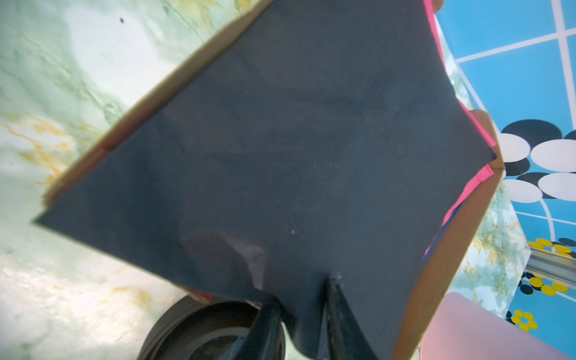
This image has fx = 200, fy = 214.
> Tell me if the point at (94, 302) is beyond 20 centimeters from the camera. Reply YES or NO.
NO
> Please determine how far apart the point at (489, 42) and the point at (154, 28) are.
about 32.8 centimeters
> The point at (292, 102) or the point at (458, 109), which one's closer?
the point at (292, 102)
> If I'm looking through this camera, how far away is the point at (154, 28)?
about 11.0 centimeters
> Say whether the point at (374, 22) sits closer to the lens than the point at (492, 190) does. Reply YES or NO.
YES
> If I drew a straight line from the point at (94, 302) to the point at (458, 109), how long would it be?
about 24.8 centimeters
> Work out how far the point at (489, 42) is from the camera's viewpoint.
about 23.0 centimeters
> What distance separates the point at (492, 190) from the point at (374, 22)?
about 17.1 centimeters
